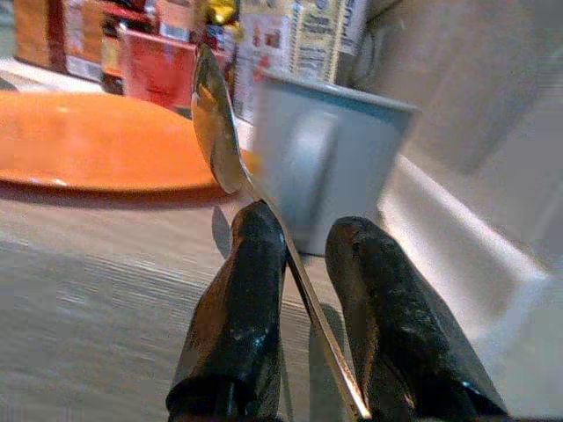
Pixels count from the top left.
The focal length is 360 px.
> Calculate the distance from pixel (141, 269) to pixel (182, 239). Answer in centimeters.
2.8
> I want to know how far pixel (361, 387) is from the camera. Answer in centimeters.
6.9
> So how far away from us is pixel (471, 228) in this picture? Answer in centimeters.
18.1
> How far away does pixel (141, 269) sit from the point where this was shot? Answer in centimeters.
13.2
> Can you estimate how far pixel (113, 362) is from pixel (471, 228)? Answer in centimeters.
17.9
